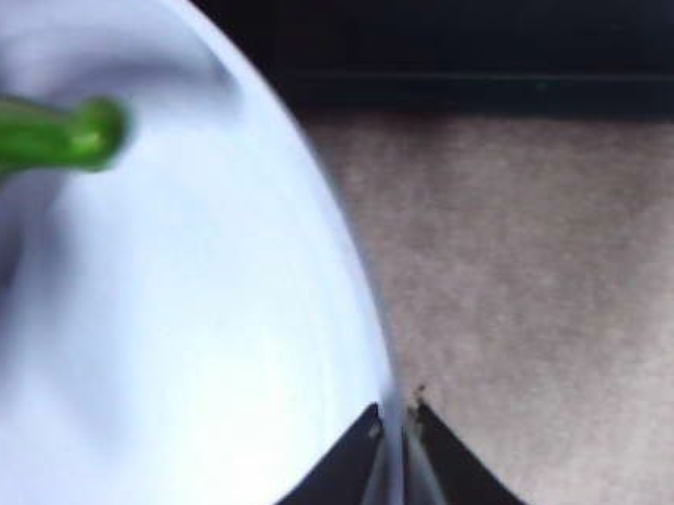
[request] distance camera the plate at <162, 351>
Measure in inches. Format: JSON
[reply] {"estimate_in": 7.0}
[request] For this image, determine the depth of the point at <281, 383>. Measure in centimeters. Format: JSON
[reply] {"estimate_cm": 16.1}
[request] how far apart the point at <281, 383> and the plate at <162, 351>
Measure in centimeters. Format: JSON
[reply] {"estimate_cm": 3.5}
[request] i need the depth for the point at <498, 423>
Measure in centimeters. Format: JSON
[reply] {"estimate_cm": 21.8}
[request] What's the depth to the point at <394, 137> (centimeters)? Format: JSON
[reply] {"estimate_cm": 23.0}
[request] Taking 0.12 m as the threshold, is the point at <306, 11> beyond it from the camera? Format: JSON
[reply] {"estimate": true}
